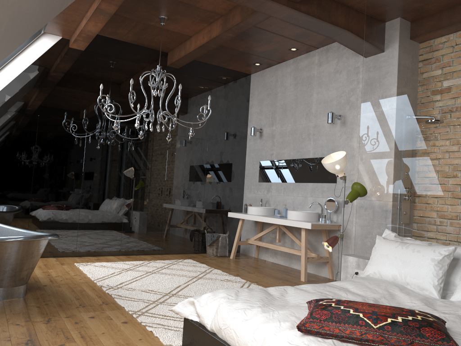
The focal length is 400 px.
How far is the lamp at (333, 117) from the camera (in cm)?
553.3
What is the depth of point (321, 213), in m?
5.556
